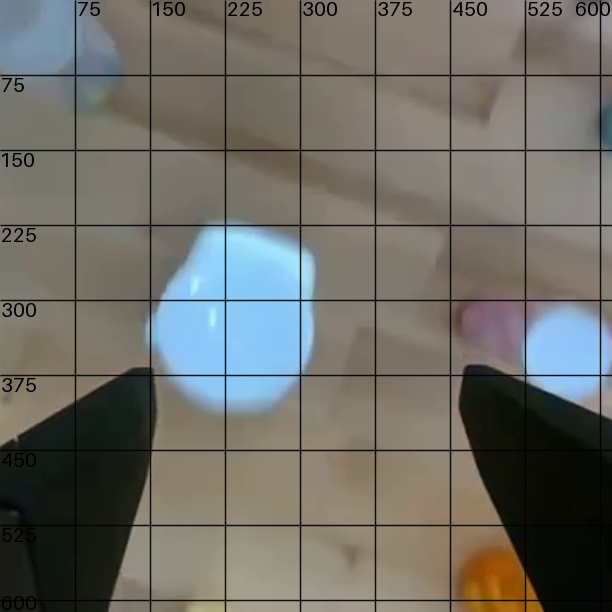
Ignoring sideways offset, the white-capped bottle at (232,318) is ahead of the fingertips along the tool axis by 1.1 inches.
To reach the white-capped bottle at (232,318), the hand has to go left.
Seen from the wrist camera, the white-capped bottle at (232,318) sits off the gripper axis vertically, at 0.2 inches up.
